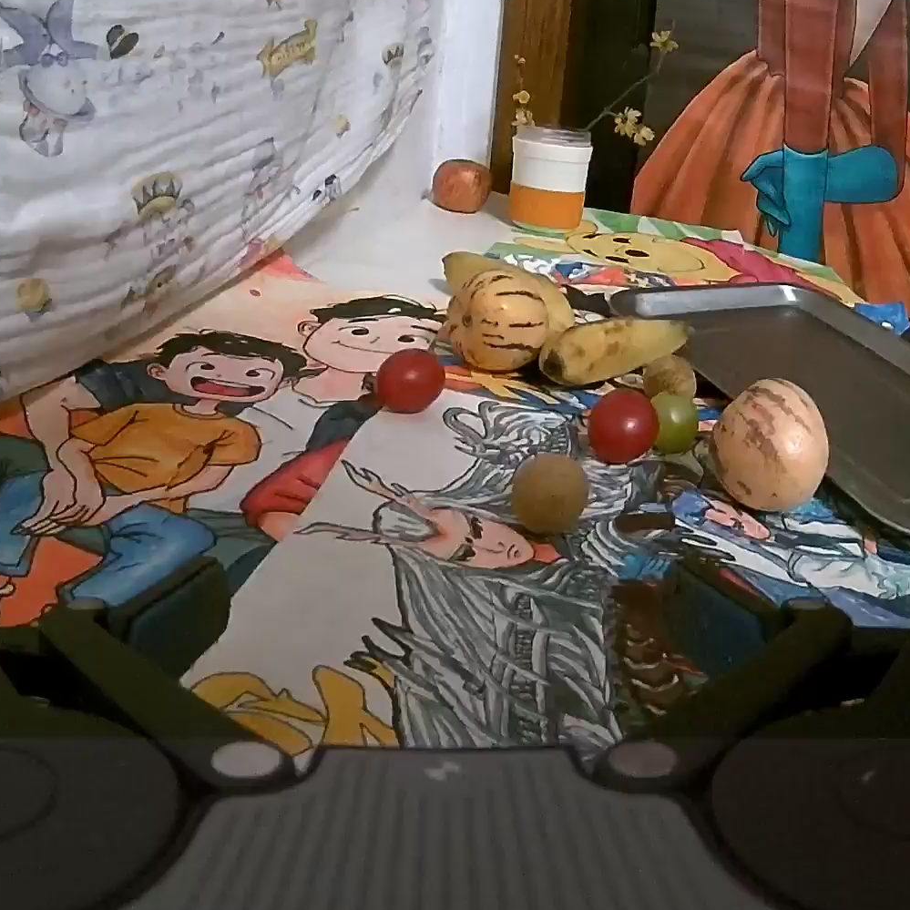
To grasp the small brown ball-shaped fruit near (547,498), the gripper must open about 26 millimetres.
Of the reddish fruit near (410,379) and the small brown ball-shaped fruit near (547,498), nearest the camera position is the small brown ball-shaped fruit.
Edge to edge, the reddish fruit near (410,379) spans 30 millimetres.
